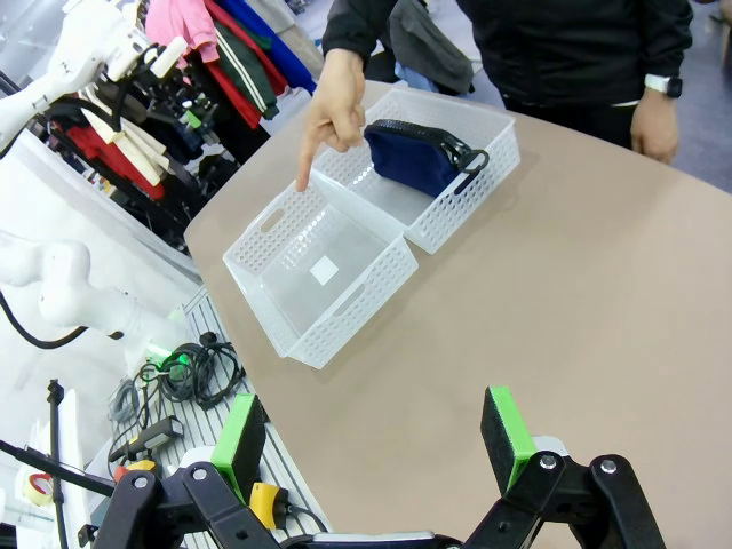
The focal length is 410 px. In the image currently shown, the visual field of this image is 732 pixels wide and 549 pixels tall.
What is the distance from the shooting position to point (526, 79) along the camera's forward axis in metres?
0.63

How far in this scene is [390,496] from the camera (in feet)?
1.32

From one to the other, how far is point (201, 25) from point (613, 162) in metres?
1.76

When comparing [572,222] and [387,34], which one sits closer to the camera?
[572,222]

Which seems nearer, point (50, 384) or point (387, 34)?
point (50, 384)

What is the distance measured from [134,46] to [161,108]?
13.9cm

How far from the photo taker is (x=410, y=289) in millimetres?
537

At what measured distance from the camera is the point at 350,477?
17.18 inches

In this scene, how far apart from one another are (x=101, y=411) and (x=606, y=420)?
7.035ft

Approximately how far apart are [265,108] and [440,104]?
147.8 centimetres

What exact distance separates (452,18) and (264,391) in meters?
3.34

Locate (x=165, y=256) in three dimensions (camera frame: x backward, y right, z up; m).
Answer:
(-2.188, -1.155, 0.147)

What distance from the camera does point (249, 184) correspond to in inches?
37.61

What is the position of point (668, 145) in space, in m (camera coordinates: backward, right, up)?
(-0.487, 0.458, 0.207)

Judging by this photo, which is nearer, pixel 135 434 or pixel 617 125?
pixel 617 125

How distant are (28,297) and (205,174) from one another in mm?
2522

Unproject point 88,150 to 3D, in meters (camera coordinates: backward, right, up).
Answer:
(-1.700, -1.412, 0.670)

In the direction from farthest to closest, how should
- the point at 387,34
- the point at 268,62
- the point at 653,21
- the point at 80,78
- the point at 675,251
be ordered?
1. the point at 387,34
2. the point at 268,62
3. the point at 80,78
4. the point at 653,21
5. the point at 675,251

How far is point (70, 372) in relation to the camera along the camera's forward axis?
5.160 feet

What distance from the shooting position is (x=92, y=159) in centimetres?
174.2

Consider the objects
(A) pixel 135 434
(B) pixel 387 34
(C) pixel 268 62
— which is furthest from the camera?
(B) pixel 387 34

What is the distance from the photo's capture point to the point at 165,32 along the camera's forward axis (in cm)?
144.8

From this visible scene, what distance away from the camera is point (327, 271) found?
0.64m
